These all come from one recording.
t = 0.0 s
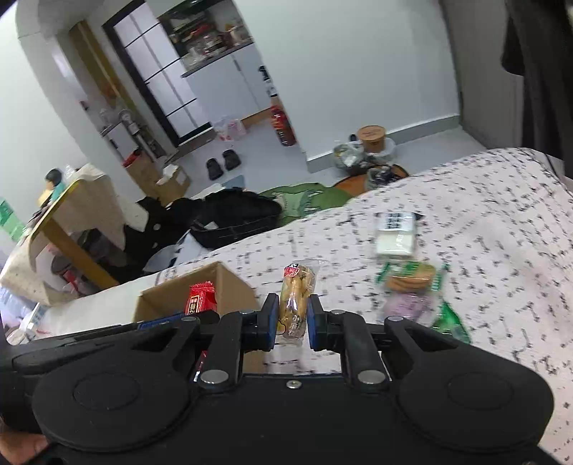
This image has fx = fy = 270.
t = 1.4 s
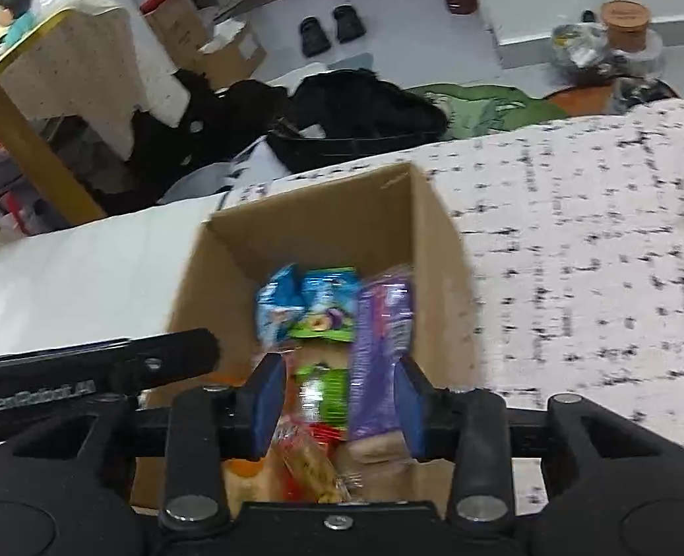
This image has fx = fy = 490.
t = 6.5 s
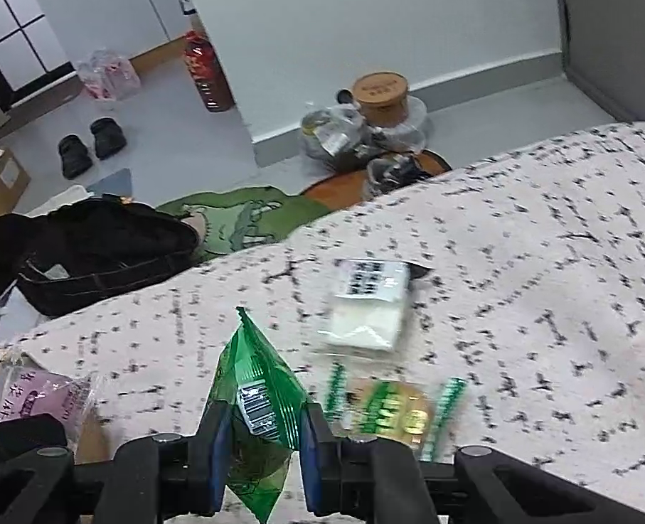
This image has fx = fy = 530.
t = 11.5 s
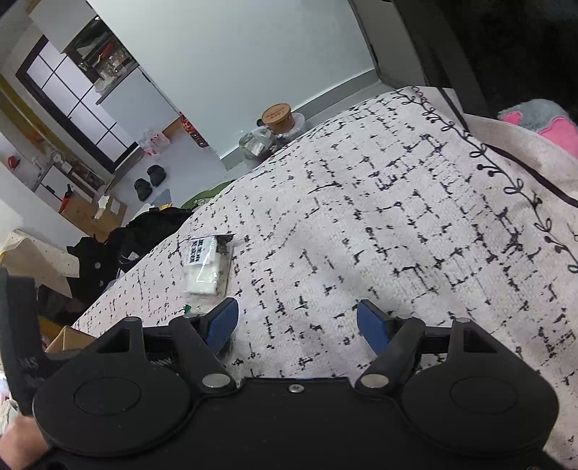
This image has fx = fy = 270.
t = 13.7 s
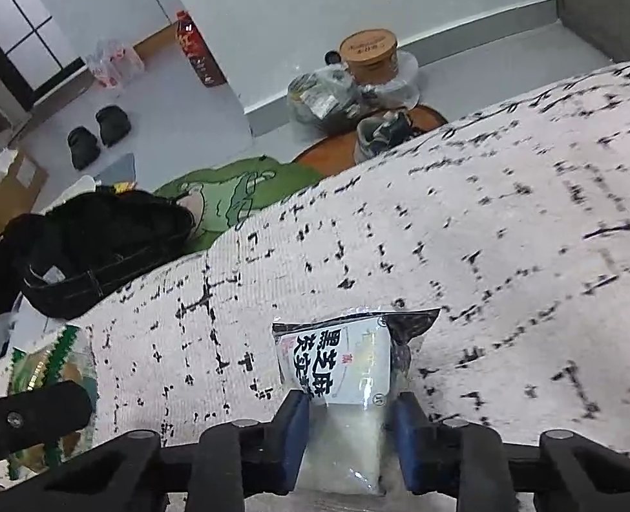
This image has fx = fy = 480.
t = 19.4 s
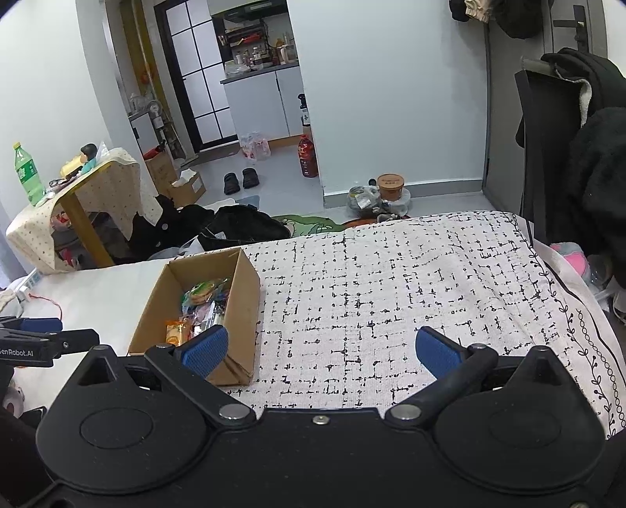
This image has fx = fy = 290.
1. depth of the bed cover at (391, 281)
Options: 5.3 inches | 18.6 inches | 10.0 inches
18.6 inches
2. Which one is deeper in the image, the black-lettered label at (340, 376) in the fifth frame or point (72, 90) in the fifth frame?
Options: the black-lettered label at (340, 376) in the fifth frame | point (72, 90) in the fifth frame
point (72, 90) in the fifth frame
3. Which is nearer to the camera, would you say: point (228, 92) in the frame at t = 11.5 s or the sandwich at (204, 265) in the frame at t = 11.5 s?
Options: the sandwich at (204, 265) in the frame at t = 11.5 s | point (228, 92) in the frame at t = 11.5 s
the sandwich at (204, 265) in the frame at t = 11.5 s
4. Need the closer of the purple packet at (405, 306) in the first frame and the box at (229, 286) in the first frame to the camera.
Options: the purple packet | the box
the purple packet
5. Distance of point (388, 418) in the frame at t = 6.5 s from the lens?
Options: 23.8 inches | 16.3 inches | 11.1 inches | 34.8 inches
11.1 inches
